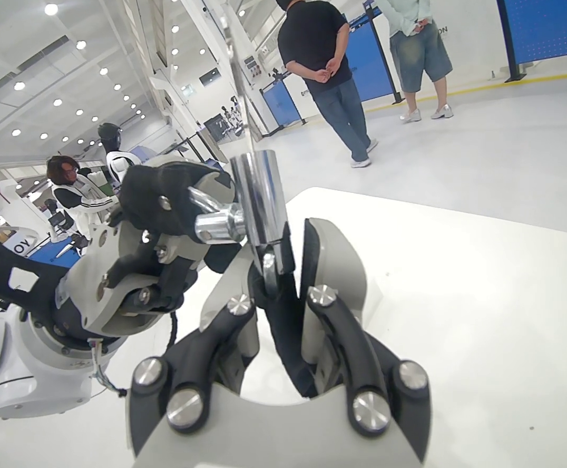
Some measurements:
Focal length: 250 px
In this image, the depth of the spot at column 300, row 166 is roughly 334 cm.
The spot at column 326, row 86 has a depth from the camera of 209 cm.
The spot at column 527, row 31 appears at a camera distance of 193 cm.
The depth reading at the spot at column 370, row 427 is 6 cm.
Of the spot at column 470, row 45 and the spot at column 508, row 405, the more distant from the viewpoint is the spot at column 470, row 45.
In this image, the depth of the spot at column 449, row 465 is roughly 22 cm.
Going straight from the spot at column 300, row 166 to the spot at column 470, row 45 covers 208 cm.
